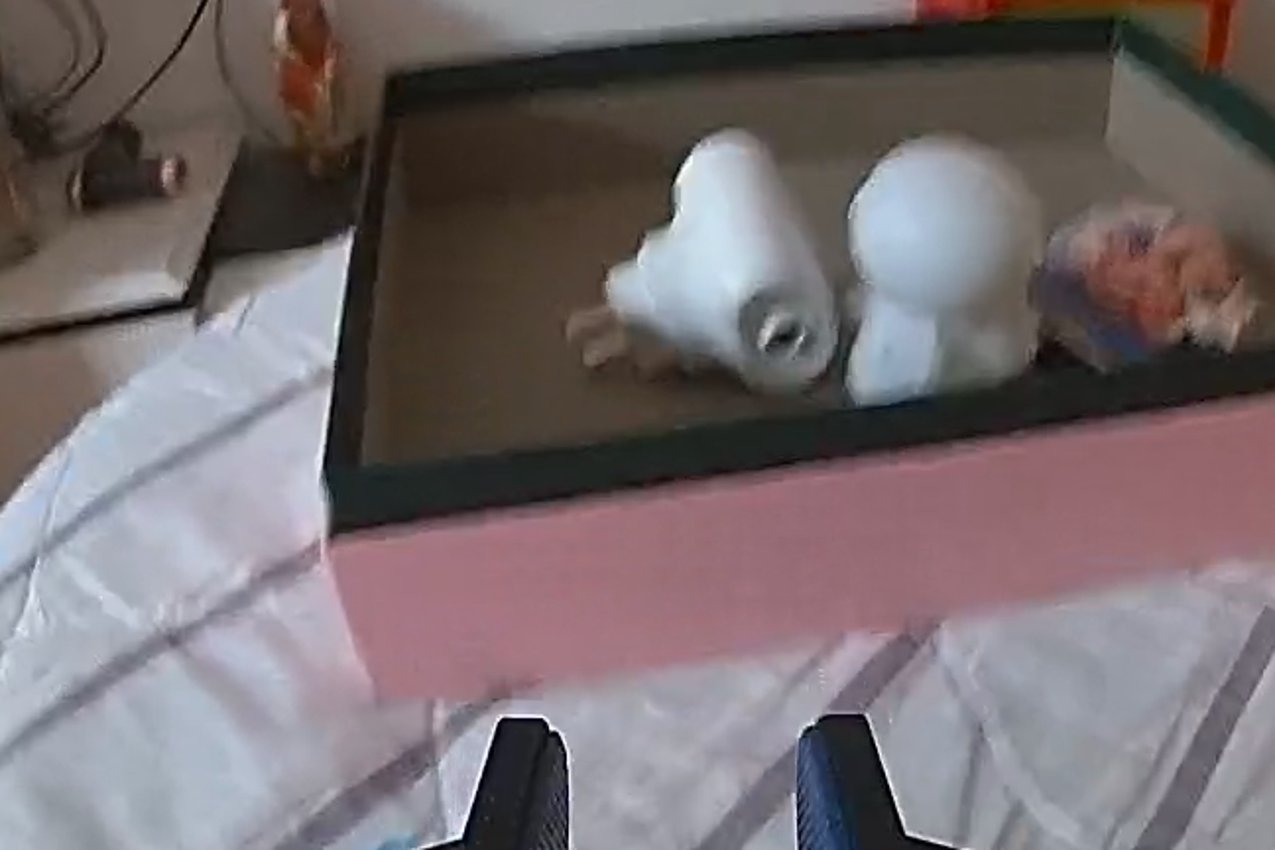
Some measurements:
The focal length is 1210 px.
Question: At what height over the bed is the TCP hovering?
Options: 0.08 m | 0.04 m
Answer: 0.08 m

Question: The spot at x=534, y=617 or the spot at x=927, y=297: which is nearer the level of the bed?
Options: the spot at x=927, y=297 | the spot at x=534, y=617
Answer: the spot at x=534, y=617

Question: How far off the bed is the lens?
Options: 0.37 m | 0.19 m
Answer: 0.19 m

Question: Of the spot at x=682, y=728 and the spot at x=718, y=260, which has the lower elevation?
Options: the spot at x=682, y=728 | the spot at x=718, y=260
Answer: the spot at x=682, y=728

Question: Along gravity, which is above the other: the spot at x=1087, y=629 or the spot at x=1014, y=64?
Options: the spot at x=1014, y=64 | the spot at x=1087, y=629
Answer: the spot at x=1014, y=64

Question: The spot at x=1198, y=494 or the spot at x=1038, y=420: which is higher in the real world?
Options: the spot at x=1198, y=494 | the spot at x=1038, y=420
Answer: the spot at x=1038, y=420

